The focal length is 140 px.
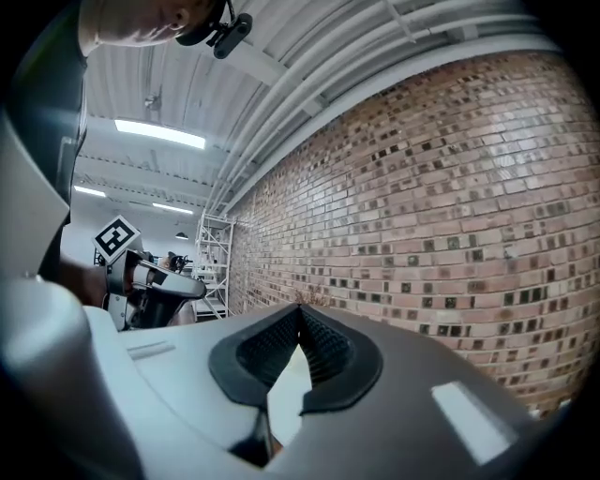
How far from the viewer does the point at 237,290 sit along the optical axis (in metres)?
1.98

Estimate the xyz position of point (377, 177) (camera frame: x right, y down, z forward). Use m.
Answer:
(0.423, -0.330, 0.702)

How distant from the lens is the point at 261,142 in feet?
4.88

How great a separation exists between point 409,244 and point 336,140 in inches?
36.39

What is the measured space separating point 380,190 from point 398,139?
0.34m

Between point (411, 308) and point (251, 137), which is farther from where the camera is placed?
point (251, 137)

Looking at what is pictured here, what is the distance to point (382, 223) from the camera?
0.65 metres

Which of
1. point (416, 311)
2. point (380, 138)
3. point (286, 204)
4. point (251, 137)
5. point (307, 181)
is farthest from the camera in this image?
point (251, 137)

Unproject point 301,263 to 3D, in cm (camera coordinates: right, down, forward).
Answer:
(-0.1, 20.4, 105.4)

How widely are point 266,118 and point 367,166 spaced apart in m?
1.62

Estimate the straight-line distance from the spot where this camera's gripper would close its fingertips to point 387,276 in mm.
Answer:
656

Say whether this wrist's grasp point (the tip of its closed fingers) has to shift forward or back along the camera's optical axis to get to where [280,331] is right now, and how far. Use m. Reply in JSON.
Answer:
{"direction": "back", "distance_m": 0.029}

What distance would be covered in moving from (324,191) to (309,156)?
1.521ft

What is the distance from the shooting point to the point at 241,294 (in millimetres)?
1843

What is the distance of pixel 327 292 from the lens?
0.84 m

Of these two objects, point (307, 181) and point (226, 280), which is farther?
point (226, 280)

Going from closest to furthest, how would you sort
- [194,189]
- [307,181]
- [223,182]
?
[307,181]
[223,182]
[194,189]

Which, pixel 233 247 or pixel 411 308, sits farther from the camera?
pixel 233 247

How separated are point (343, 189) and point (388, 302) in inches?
27.27

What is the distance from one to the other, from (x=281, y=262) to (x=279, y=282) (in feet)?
0.58

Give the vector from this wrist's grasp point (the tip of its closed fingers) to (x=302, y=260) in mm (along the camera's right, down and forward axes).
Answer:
(13, 122, 944)

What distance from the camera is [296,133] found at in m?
1.43

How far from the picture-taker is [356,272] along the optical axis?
2.371 feet

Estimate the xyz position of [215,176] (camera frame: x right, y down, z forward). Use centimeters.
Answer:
(-196.0, -136.6, 278.7)

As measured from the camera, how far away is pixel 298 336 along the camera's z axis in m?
0.10

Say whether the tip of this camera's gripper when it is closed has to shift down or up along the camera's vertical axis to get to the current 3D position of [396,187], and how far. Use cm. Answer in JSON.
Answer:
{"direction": "up", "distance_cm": 30.6}

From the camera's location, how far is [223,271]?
8.656 feet
